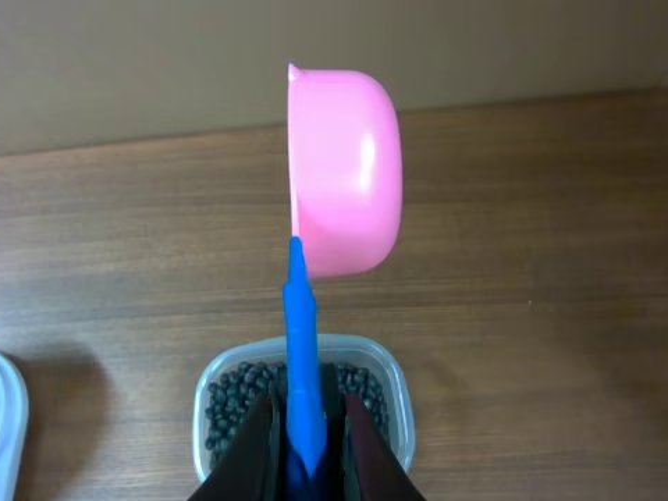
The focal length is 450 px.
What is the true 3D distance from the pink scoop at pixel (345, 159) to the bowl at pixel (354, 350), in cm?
Around 24.4 cm, point to point.
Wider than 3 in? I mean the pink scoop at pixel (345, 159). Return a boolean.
False
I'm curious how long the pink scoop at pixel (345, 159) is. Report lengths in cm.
I make the pink scoop at pixel (345, 159) about 6.4 cm.
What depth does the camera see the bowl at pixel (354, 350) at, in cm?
It's 34.9 cm away.
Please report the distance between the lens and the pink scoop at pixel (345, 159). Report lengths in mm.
It's 130 mm away.
